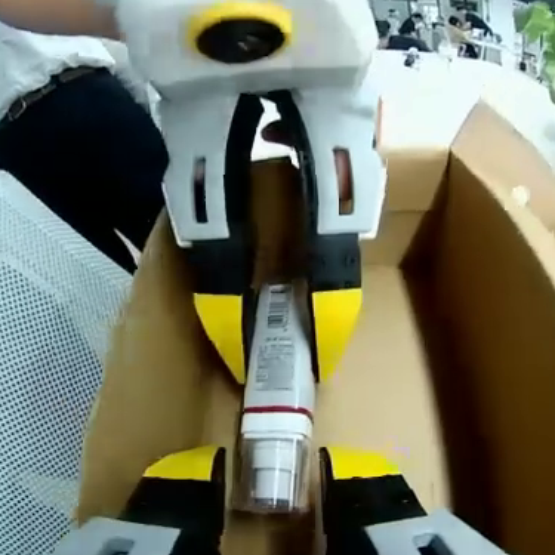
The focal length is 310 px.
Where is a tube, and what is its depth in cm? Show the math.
Pixel: (278, 384)
Opposite edges: (245, 396), (313, 401)
Span in the image = √((313 − 245)² + (401 − 396)²) = 68 px
True span ≈ 2.9 cm
Depth = focal length × true span / span in the image = 310 × 2.9 / 68 = 13.2 cm
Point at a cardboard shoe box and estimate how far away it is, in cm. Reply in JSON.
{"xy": [486, 375], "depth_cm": 12.0}
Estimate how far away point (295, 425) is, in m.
0.12
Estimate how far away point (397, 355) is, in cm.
16.6
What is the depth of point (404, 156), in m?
0.14
